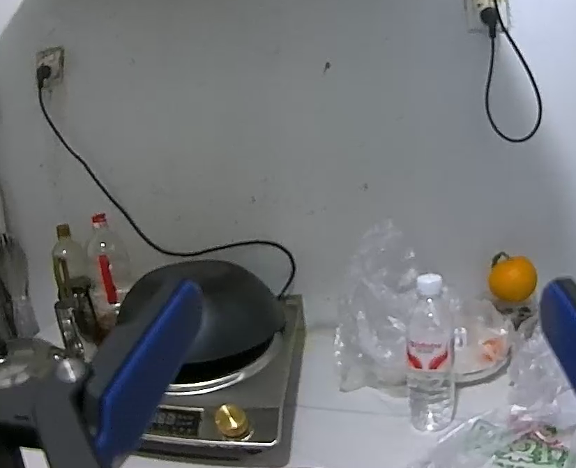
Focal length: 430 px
**Question:** Tell me how far into the scene the point at (162, 127) sits, measured from the camera. Roughly is fine. Answer in a sentence.
**Answer:** It's roughly 0.86 meters from the lens.

**Question:** How much distance separates the camera from the point at (535, 48)? Roughly is fine. Tell me briefly.
**Answer:** About 0.70 meters from the camera.

**Question:** What's the range from the camera to the point at (298, 151)? Roughly is fine. Answer in a sentence.
**Answer:** The camera is 0.83 meters from the point at (298, 151).

**Question:** Find the depth of the point at (515, 42). Roughly is fine. Answer in a sentence.
**Answer:** It's 0.71 meters away.

**Question:** Give the depth of the point at (466, 78) relative to the camera. Roughly is fine. Tell me briefly.
**Answer:** Depth: 0.74 meters.

